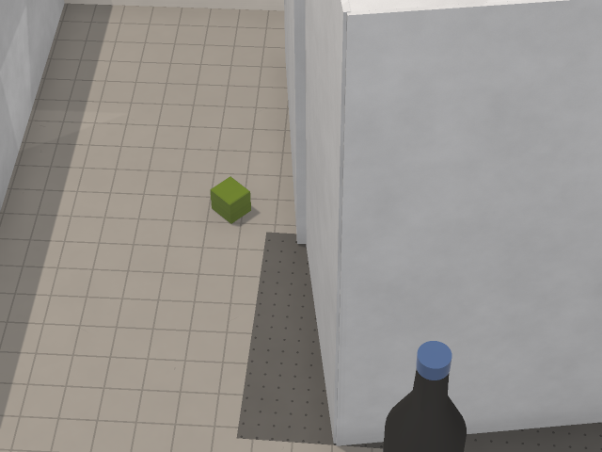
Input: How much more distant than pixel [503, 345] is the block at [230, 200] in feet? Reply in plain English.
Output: Looks like 1.0 feet.
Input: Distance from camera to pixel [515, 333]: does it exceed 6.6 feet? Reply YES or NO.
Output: NO.
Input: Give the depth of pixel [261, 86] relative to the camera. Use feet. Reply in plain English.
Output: It's 5.8 feet away.
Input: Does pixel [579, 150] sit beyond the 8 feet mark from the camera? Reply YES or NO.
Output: NO.
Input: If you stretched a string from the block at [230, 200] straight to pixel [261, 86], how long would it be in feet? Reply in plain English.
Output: They're about 0.9 feet apart.
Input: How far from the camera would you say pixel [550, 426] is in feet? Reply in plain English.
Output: Pixel [550, 426] sits about 4.6 feet away.
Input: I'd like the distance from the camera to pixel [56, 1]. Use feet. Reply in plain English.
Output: Roughly 6.1 feet from the viewpoint.
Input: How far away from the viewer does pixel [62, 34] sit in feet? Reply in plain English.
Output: 6.1 feet or so.
